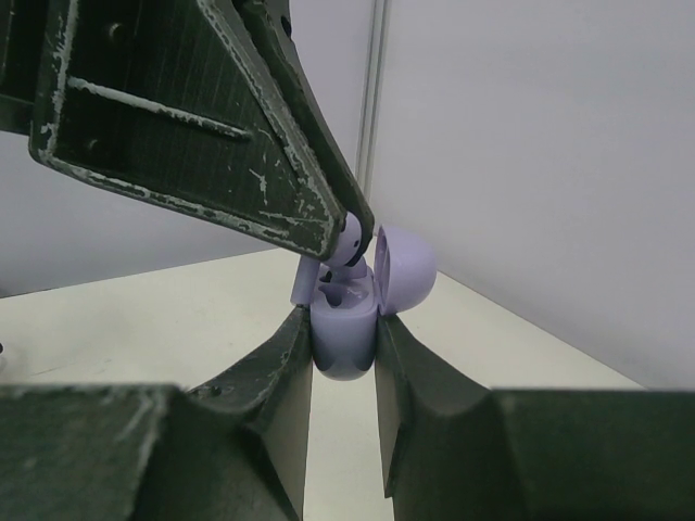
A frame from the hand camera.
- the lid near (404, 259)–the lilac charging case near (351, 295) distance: 2 cm.
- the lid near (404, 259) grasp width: 2 cm.
